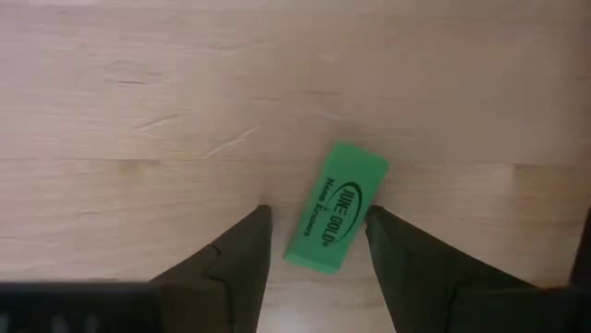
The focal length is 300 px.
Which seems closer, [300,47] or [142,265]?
[300,47]

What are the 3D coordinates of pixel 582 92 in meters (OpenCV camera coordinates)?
(0.094, -0.024, 0.097)

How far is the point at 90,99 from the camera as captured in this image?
99mm

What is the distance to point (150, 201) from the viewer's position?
0.357ft

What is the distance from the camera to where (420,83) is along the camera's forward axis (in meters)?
0.097

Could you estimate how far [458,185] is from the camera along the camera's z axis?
0.106m

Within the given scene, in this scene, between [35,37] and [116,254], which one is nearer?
[35,37]

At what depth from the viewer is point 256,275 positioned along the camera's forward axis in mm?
63

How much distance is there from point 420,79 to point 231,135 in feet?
0.213

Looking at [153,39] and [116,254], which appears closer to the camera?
[153,39]

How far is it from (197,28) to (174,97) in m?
0.023

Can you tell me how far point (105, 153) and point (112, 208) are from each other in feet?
0.069

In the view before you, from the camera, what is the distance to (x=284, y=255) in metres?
0.112

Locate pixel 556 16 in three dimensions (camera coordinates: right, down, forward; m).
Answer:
(0.080, -0.046, 0.091)

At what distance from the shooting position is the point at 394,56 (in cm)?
9.4

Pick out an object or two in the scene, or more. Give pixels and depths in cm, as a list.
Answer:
- green eraser [336, 207]: 10.3 cm

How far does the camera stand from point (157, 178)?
106mm

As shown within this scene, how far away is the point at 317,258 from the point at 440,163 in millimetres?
55
